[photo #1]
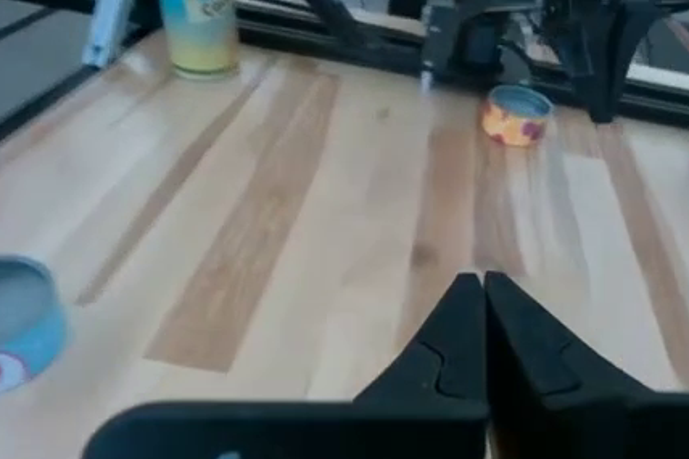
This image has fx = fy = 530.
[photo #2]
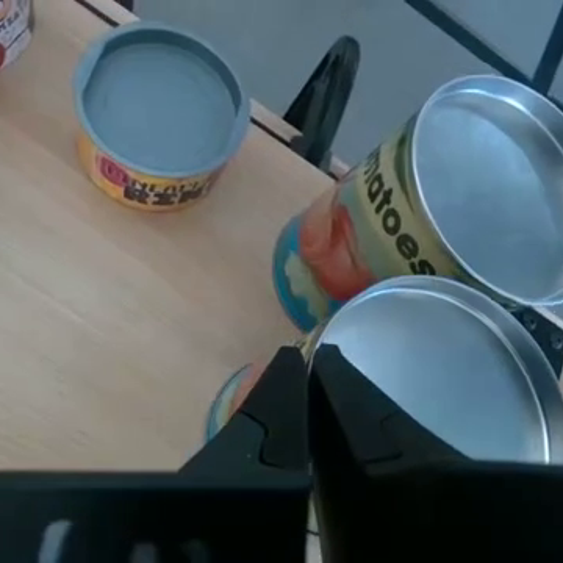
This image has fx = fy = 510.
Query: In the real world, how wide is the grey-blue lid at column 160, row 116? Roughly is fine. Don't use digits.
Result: Six centimetres.
